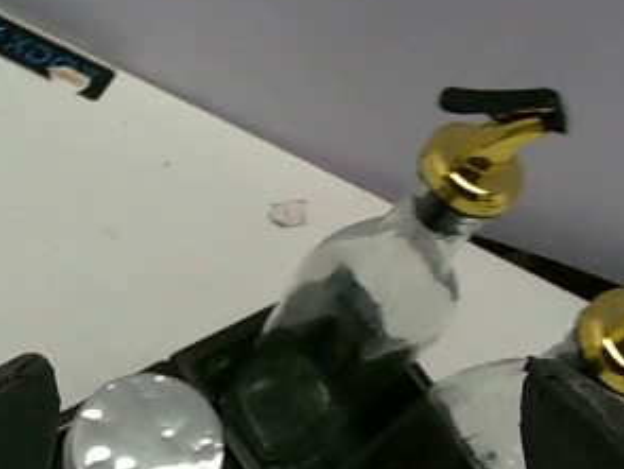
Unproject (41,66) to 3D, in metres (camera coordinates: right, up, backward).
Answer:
(-0.187, 0.115, -0.582)

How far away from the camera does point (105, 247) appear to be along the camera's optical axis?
1.705 ft

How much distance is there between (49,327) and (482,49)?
1.031ft

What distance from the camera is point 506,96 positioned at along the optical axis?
25.1 centimetres

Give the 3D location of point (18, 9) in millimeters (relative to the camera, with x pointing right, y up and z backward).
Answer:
(-207, 158, -595)

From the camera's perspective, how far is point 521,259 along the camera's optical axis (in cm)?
64.9

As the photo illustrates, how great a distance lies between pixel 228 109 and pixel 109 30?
9.8cm

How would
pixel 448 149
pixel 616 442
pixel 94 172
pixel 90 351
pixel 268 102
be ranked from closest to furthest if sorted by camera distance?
pixel 616 442 < pixel 448 149 < pixel 90 351 < pixel 94 172 < pixel 268 102

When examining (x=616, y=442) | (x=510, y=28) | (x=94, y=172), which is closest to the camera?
(x=616, y=442)

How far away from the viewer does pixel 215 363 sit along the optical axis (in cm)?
41.6

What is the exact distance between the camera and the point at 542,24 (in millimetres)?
509

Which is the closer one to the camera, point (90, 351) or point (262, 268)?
point (90, 351)

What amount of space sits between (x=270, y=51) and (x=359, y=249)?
0.286 meters

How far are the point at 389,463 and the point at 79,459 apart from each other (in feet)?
0.450

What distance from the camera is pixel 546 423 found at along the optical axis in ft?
0.423

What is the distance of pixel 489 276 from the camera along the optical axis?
0.604m

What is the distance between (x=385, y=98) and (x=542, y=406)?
0.460 meters

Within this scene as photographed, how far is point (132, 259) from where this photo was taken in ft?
1.709

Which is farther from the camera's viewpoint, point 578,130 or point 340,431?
point 578,130

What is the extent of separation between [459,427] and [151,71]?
0.386m

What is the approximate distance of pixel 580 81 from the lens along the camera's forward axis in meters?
0.530

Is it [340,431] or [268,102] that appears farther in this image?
[268,102]

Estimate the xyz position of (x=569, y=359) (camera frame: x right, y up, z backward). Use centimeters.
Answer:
(8.2, -4.0, -26.3)
